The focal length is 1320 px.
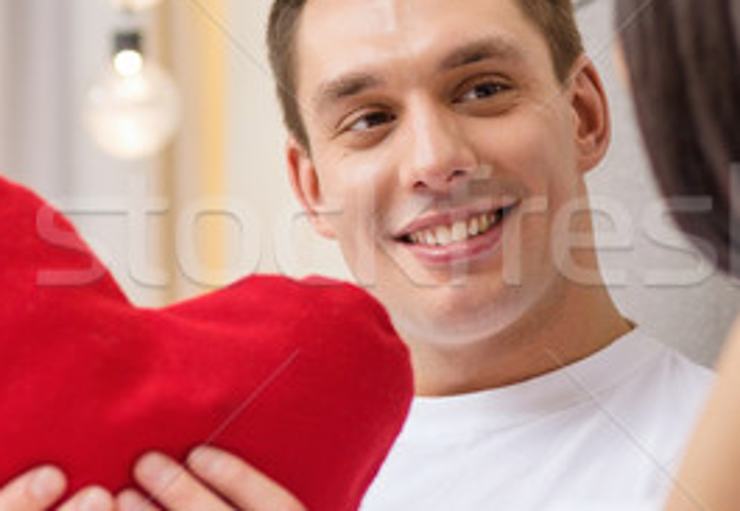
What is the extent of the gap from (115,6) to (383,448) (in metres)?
1.12

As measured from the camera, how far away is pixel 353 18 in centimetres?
80

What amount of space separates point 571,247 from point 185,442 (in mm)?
394

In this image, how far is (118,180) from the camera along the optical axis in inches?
63.4

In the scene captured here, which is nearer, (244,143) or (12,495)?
(12,495)

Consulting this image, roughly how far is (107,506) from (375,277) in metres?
0.35

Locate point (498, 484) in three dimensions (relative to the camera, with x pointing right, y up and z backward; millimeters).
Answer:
(69, -122, -706)

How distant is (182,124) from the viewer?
1586mm

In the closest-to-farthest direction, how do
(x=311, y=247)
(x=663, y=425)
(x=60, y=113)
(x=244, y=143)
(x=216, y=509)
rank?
(x=216, y=509) < (x=663, y=425) < (x=311, y=247) < (x=244, y=143) < (x=60, y=113)

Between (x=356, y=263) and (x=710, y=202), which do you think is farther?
(x=356, y=263)

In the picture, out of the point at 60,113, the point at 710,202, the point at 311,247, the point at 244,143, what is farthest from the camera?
the point at 60,113

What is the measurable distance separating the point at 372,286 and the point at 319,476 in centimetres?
31

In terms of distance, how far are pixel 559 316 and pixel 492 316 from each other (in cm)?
5

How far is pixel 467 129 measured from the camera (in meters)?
0.75

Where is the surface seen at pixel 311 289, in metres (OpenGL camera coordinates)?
(-0.02, -0.01, -0.55)

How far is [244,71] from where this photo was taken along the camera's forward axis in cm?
142

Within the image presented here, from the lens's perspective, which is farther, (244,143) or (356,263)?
(244,143)

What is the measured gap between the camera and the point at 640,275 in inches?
34.4

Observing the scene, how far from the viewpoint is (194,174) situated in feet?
5.16

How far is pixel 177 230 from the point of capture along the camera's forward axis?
163 cm

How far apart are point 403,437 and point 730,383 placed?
432 mm

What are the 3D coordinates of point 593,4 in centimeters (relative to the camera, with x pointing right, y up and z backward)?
(14, 16, -81)

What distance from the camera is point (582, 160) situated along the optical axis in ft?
2.74
